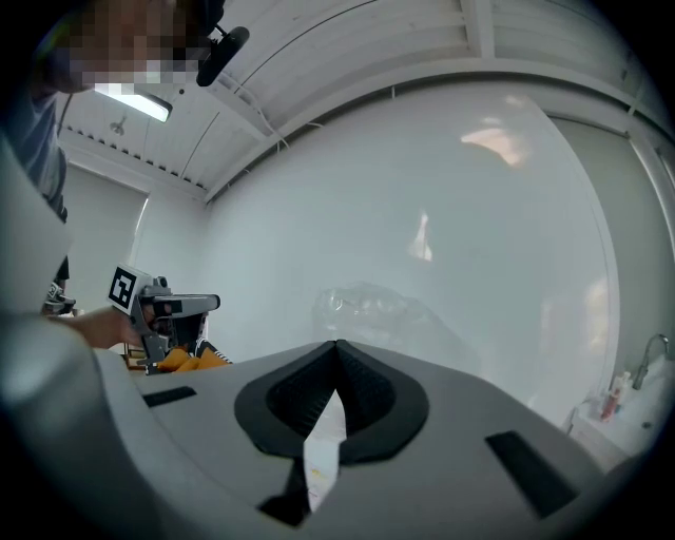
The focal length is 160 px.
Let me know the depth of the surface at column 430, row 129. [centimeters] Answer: 63 cm.
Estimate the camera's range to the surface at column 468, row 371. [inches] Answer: Roughly 16 in.
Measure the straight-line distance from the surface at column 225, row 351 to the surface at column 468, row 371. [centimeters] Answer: Around 171 cm, point to point.
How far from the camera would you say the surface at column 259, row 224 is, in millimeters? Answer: It's 1172 mm away.
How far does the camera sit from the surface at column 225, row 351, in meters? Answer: Roughly 1.15 m.
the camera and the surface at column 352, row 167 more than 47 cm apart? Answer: yes
